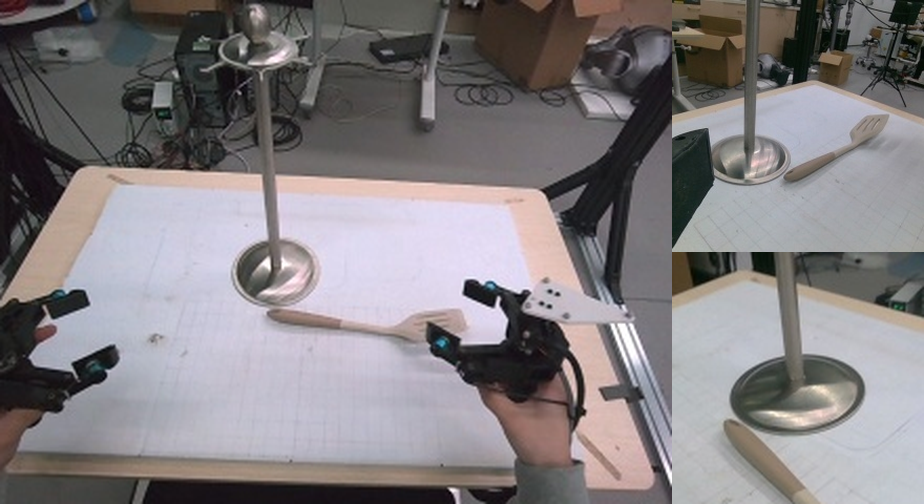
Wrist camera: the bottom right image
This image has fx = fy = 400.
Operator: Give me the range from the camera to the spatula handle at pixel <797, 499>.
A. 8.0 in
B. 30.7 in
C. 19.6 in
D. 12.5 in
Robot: D. 12.5 in
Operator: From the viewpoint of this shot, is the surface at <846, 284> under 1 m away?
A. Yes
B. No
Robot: B. No
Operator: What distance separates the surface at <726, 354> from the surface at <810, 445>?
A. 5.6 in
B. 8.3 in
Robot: B. 8.3 in
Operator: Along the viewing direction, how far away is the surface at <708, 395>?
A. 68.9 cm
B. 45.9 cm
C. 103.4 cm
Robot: B. 45.9 cm
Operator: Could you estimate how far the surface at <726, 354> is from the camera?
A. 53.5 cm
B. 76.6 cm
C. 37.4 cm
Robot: A. 53.5 cm
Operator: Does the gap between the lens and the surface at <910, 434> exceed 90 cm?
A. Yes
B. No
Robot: B. No
